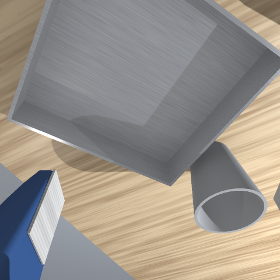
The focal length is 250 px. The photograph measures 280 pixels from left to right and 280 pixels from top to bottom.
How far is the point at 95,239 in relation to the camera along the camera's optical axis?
1.328 feet

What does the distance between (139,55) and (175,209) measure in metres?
0.229

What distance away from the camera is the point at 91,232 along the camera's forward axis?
392mm

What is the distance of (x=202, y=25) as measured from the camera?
0.689 ft

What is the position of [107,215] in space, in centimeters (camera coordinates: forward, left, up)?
(36.8, 4.7, -11.0)

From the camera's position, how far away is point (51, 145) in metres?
0.286

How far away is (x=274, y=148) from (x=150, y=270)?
324mm

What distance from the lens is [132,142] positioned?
28.3cm

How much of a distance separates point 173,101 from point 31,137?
160mm

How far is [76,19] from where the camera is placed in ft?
0.670

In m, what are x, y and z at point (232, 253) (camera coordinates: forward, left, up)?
(0.446, -0.164, -0.202)

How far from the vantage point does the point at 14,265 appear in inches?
2.55

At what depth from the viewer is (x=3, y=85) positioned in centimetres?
24.1

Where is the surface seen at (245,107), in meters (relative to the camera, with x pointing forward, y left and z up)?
(0.220, -0.093, 0.029)

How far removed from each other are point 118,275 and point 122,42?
1984 mm

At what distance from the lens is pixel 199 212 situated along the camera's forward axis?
0.261 m
